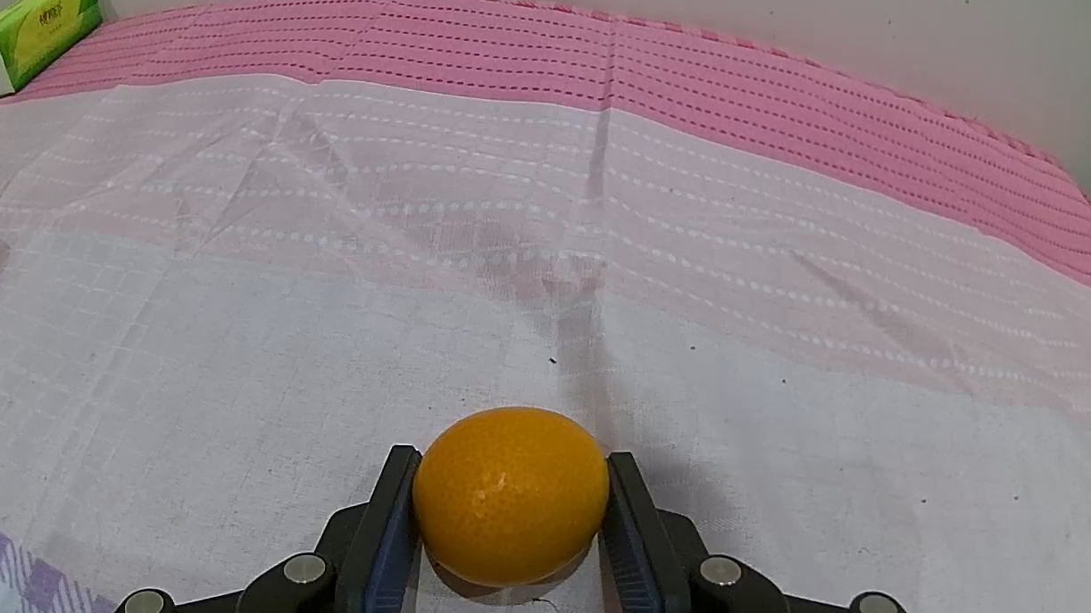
Query: Going by the picture, should the cloth @ (282, 238) be shifted right or left to make it more off-centre?
Result: left
Query: Would the cloth @ (282, 238) get closer to the centre if the camera's view shifted right?
Result: no
